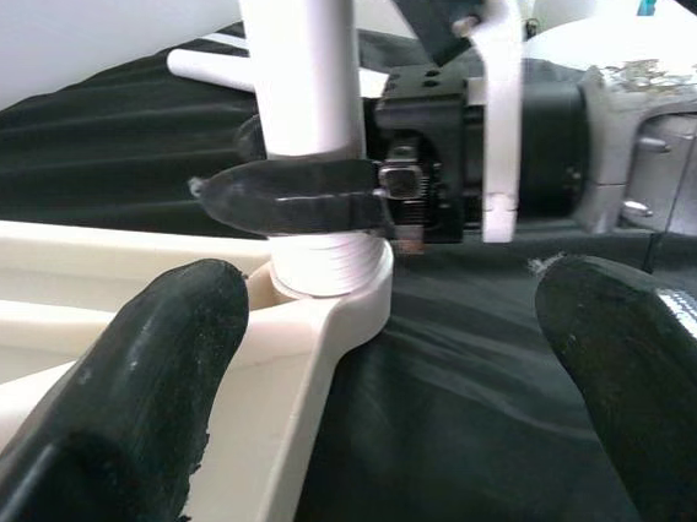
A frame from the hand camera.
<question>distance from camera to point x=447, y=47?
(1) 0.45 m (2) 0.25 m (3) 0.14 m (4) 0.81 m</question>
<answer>3</answer>
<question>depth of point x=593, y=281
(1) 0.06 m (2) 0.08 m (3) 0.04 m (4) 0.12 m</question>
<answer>2</answer>
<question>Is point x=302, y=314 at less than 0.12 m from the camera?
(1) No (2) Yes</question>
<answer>1</answer>
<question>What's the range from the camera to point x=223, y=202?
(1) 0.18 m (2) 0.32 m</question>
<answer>1</answer>
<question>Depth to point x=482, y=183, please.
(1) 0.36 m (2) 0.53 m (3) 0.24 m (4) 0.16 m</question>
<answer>4</answer>
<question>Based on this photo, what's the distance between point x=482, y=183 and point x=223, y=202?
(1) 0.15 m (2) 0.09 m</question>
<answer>2</answer>
